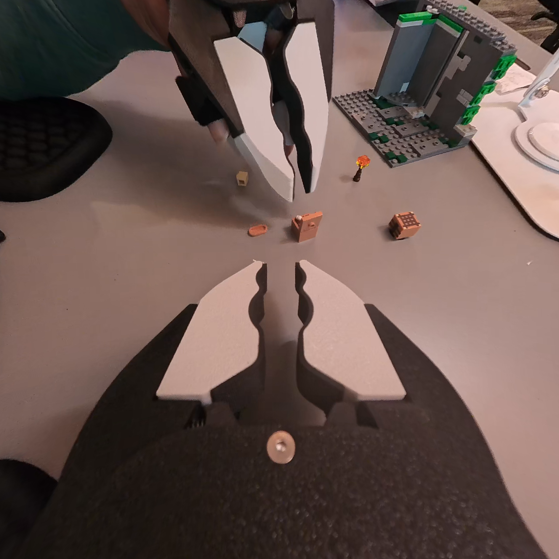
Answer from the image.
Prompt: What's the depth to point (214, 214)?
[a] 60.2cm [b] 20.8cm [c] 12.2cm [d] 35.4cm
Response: b

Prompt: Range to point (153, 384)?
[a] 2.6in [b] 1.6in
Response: a

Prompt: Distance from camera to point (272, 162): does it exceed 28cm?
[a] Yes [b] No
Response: b

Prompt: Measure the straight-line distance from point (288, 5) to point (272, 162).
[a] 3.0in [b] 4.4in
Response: a

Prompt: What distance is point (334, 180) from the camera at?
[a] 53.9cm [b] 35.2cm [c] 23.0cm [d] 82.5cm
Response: c

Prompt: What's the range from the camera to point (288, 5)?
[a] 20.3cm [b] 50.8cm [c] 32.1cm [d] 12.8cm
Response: d

